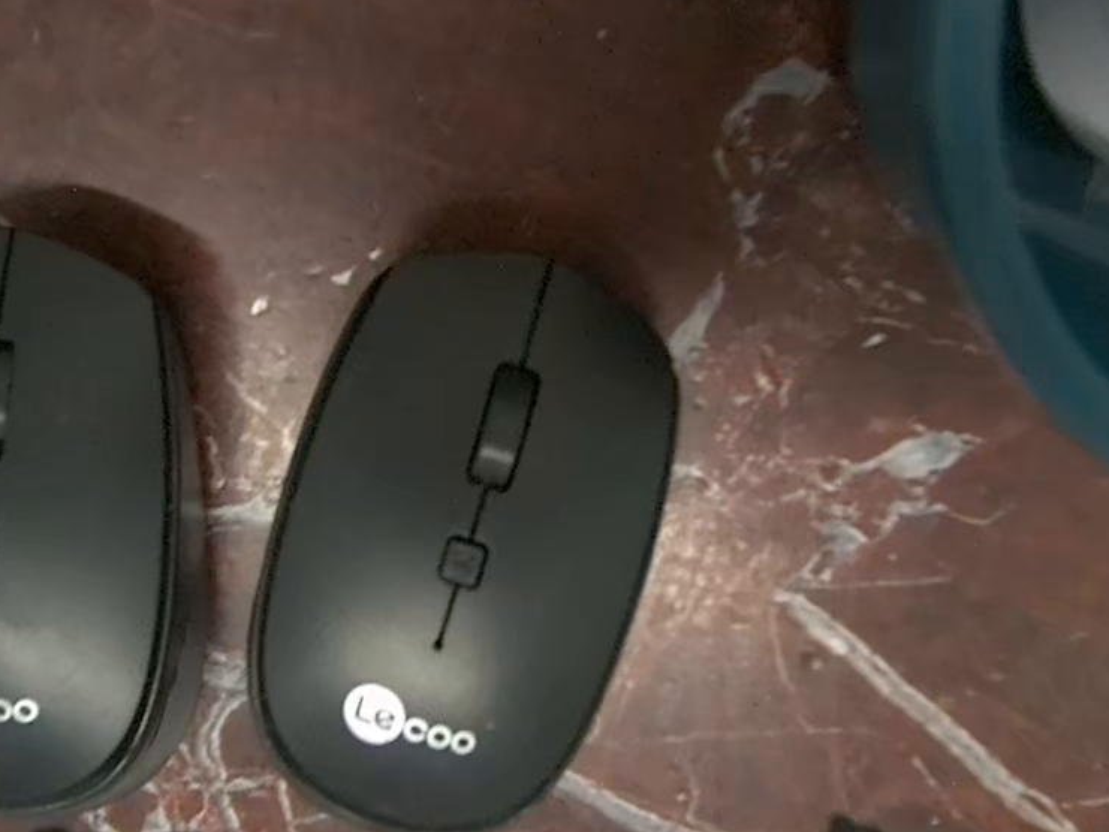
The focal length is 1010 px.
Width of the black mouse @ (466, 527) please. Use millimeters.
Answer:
56
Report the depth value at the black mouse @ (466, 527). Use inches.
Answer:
6
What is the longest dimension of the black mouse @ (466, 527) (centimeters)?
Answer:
9
